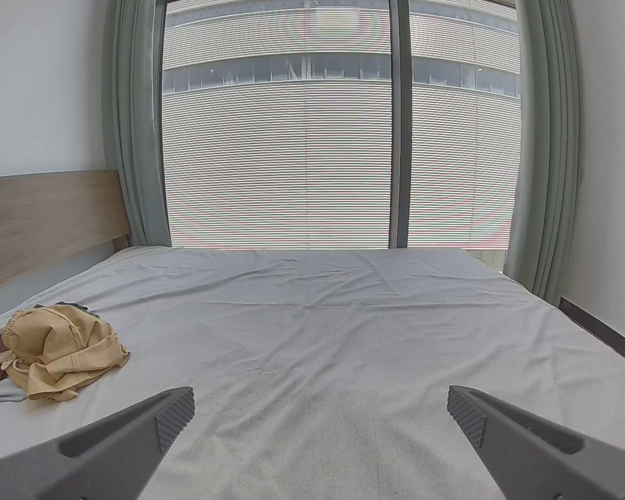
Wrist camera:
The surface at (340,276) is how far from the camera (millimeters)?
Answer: 1052 millimeters
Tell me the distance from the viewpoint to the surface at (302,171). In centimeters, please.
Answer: 152.6 centimeters
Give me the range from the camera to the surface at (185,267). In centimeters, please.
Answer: 117.3 centimeters
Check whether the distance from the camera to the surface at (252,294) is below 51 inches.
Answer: yes
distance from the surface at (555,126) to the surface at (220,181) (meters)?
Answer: 1.960 meters
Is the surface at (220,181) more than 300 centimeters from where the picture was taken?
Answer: no
